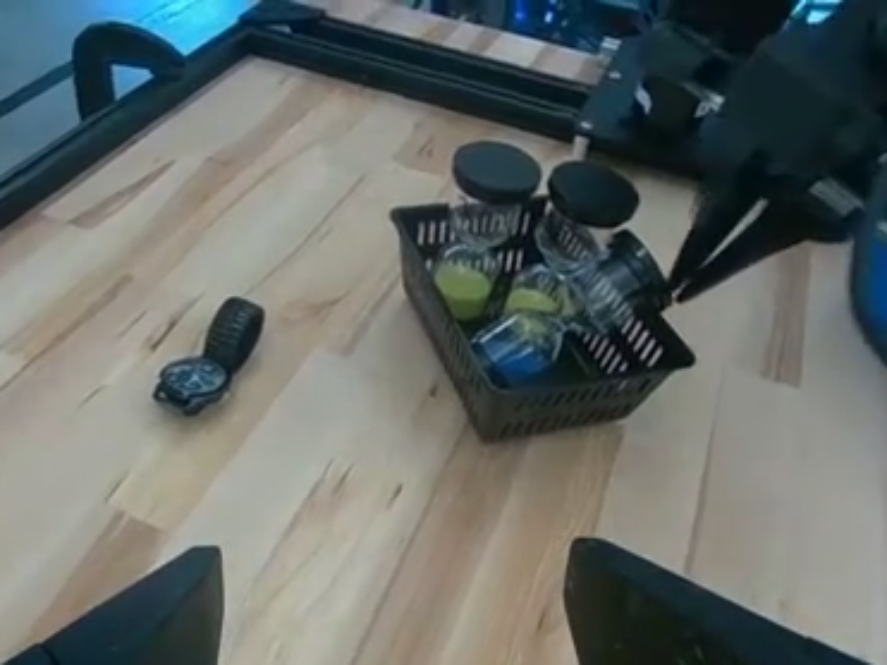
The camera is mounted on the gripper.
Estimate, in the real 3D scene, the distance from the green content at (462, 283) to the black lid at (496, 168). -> 6.6cm
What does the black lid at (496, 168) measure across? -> 4.4cm
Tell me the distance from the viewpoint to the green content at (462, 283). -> 43.7cm
